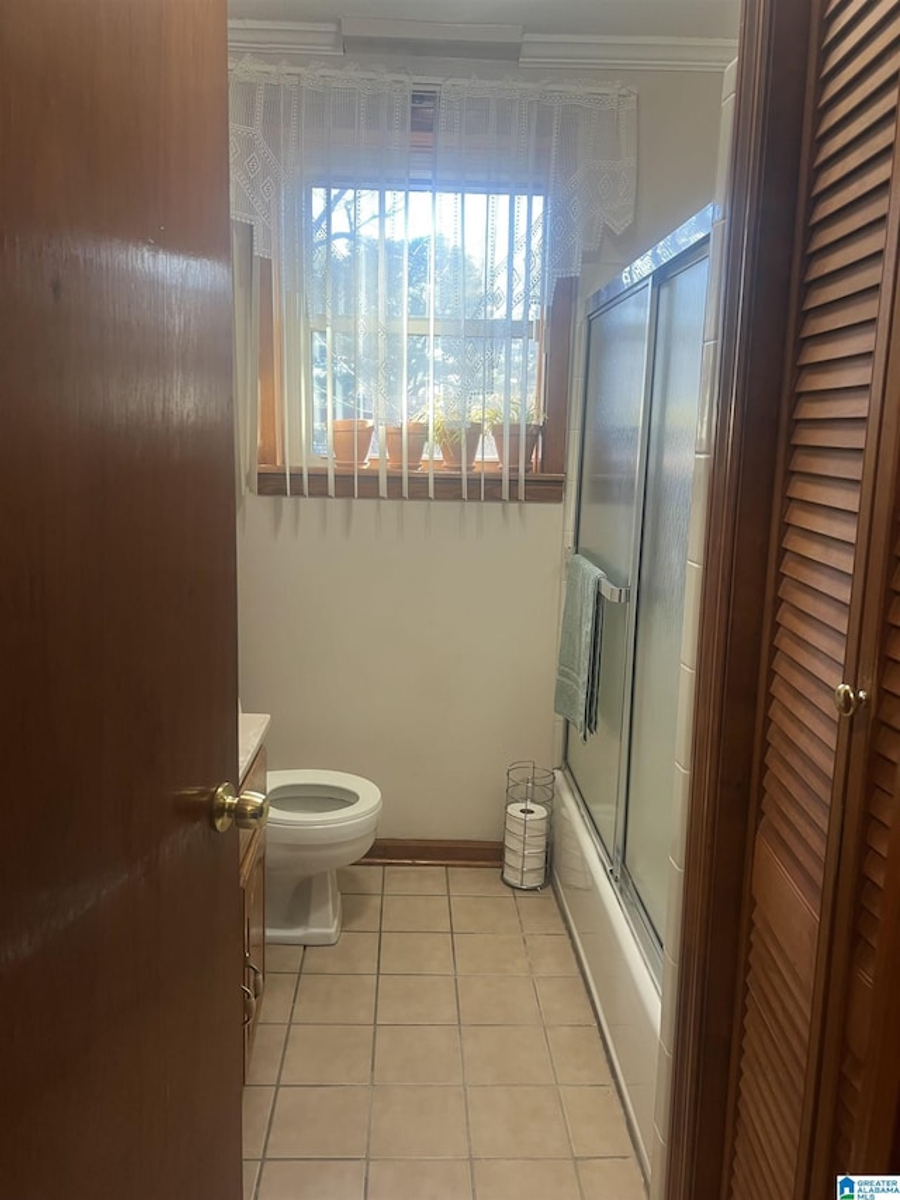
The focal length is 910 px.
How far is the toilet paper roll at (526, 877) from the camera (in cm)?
292.2
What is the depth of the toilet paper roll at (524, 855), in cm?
291.6
